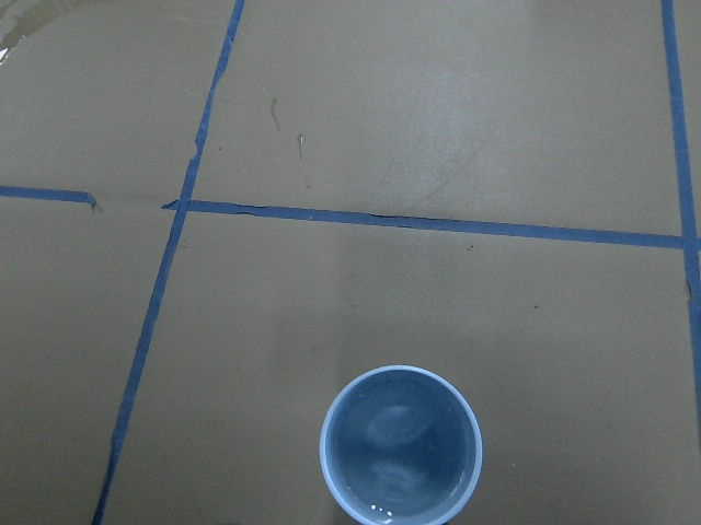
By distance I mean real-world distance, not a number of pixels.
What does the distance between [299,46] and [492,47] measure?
17.7cm

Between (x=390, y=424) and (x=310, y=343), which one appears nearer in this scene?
(x=390, y=424)

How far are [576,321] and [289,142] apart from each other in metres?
0.27

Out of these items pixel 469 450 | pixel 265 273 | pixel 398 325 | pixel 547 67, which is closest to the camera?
pixel 469 450

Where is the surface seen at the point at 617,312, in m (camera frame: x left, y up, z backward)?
(-0.190, -0.037, -0.363)

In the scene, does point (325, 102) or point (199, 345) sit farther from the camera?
point (325, 102)

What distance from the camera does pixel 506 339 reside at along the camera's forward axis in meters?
0.36

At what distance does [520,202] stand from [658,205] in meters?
0.10

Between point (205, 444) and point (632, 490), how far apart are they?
0.29 meters

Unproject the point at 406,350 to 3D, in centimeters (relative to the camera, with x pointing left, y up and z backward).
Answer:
(-4.0, -6.6, -36.9)

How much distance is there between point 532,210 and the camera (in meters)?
0.40

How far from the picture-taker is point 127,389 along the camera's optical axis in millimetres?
380

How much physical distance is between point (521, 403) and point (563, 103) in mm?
251

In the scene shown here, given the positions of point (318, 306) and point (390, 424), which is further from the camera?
point (318, 306)

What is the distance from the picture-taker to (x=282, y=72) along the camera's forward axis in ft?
1.54

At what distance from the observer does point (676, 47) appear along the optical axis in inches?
17.07

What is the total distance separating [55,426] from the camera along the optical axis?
376 mm

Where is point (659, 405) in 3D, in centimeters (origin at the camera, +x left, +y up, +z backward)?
(-20.7, -9.7, -34.0)

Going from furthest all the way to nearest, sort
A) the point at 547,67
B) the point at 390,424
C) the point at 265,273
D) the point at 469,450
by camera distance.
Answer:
1. the point at 547,67
2. the point at 265,273
3. the point at 390,424
4. the point at 469,450

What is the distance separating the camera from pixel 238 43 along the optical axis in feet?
1.59

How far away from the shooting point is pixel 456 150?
1.382ft

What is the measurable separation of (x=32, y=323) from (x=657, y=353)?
0.47m

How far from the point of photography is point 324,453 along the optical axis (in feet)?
0.83
